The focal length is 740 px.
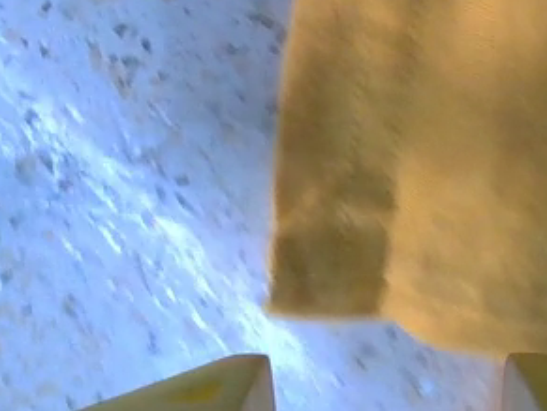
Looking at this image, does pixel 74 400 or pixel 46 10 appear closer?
pixel 46 10

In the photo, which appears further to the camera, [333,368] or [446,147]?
[333,368]

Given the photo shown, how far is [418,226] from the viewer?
126mm

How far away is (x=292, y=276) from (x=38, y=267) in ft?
0.15

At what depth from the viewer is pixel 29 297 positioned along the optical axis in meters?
0.14

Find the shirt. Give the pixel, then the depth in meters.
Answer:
(339, 226), 0.128 meters

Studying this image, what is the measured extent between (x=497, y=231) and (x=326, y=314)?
3.4 cm

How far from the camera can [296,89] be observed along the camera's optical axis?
121mm

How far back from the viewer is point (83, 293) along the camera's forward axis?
0.14m

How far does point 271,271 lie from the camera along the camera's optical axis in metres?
0.13

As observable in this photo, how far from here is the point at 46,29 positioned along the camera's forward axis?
0.12 m

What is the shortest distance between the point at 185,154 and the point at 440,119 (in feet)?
0.14

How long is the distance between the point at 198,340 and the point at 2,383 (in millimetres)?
37

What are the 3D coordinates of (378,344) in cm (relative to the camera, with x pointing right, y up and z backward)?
(2.0, -2.6, -14.1)

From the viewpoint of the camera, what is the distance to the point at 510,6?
0.10m

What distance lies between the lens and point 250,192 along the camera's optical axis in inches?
5.17

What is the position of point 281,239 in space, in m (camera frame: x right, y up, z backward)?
(0.002, -0.006, -0.130)

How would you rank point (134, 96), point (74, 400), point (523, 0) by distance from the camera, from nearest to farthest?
point (523, 0) < point (134, 96) < point (74, 400)
